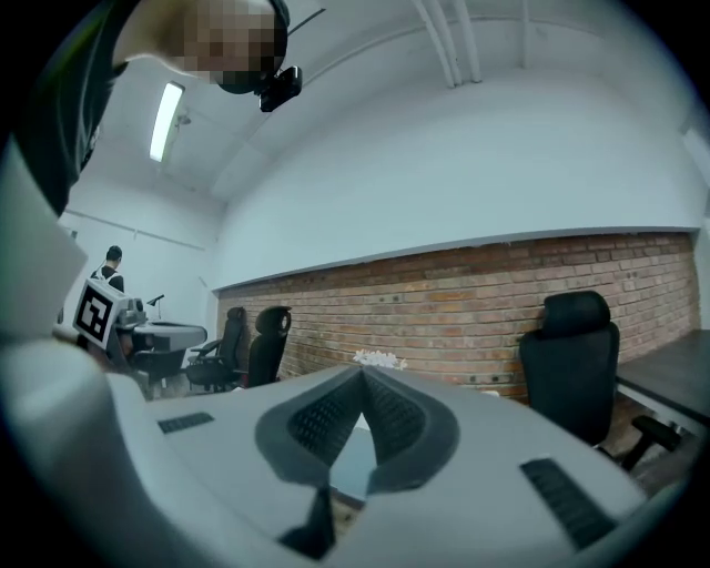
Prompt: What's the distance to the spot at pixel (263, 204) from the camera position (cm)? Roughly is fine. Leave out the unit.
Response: 175

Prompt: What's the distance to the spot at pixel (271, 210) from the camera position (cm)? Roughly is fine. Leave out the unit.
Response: 159

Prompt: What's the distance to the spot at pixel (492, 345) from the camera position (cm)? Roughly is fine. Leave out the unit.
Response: 63

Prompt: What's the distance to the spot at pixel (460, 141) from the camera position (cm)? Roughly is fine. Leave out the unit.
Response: 71

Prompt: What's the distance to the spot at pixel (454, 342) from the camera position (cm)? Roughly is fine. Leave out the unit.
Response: 73

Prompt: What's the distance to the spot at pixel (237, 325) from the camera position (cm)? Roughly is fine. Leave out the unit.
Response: 168

